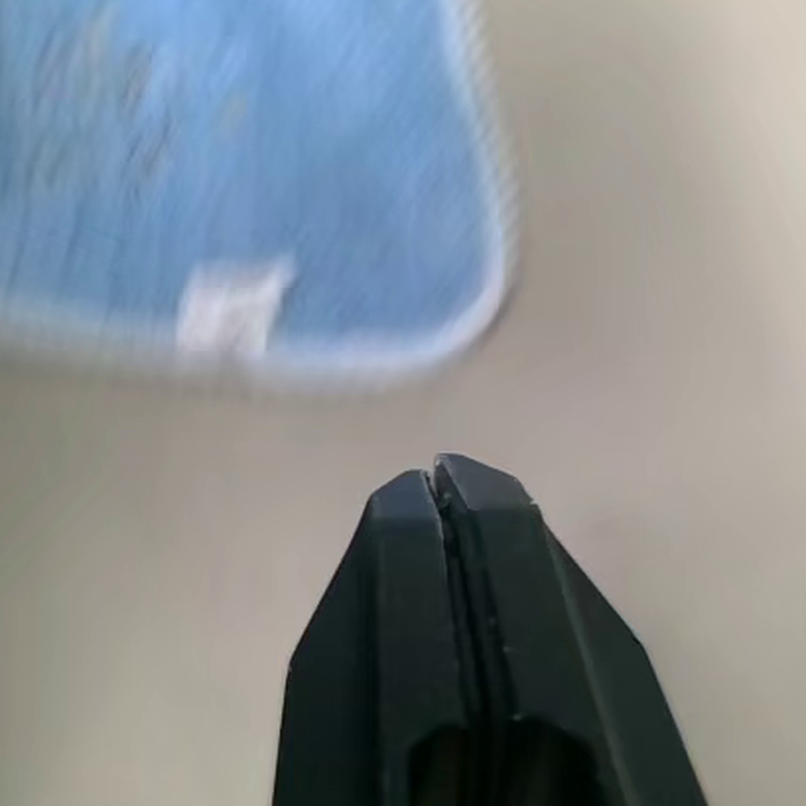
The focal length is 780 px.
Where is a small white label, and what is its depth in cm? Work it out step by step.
Position in the image: (229, 306)
Edges: (180, 307), (278, 307)
Apparent size = 278 - 180 = 98 px
Actual size ≈ 2.6 cm
Depth = focal length · actual size / apparent size = 780 · 2.6 / 98 = 20.7 cm
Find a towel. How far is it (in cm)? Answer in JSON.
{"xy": [182, 170], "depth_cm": 21.5}
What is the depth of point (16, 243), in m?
0.208
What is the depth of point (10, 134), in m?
0.217
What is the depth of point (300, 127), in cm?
21.7
